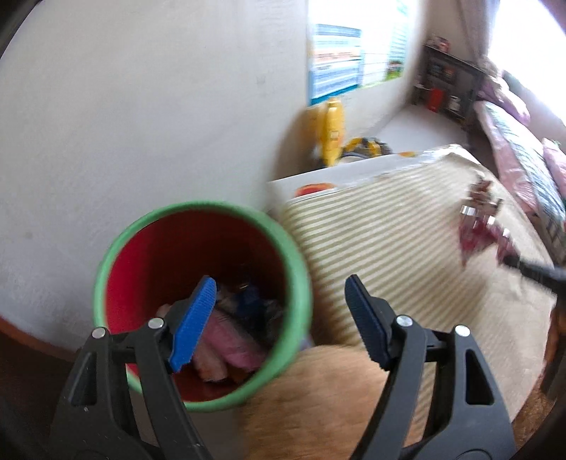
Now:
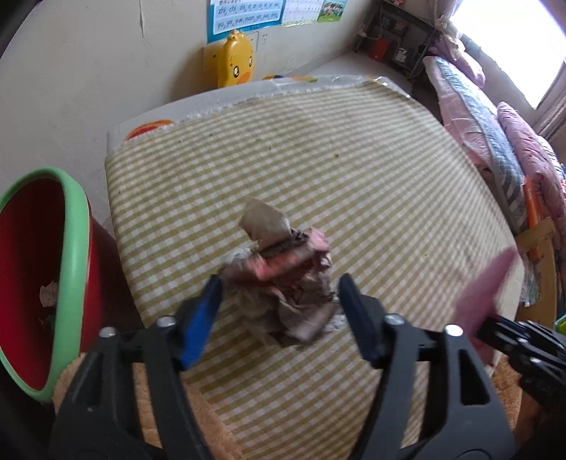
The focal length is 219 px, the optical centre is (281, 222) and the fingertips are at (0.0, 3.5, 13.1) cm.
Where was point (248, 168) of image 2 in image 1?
[398, 226]
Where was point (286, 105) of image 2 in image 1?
[405, 180]
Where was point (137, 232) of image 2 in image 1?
[333, 267]
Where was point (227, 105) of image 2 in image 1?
[368, 178]
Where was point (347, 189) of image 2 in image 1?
[452, 241]
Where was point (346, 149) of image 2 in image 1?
[448, 213]
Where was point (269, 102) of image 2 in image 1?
[393, 177]
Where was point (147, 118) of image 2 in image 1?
[309, 179]
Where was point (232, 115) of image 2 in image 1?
[375, 186]
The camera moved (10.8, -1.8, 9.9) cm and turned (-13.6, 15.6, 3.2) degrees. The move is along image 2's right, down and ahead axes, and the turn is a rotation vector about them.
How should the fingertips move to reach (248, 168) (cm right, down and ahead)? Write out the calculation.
In image 1: (398, 226)
Lens distortion: too large to triangulate
Depth by eye ≈ 19.0 cm
Right of the camera = (x − centre x) × depth / focal length = (248 − 281) × 19.0 / 219 = -2.9 cm
Down from the camera = (y − centre y) × depth / focal length = (168 − 222) × 19.0 / 219 = -4.7 cm
From the fingertips = (right, down, depth) − fingertips = (-2.9, -4.7, 19.0) − (0.0, 3.5, 13.1) = (-2.9, -8.2, 5.9) cm
Between the fingers? no
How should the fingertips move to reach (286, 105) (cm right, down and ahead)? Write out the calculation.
In image 1: (405, 180)
Lens distortion: too large to triangulate
Depth by eye ≈ 24.0 cm
Right of the camera ≈ 0.6 cm
Down from the camera ≈ -14.3 cm
From the fingertips = (right, down, depth) − fingertips = (0.6, -14.3, 24.0) − (0.0, 3.5, 13.1) = (0.6, -17.8, 10.9) cm
Between the fingers? no
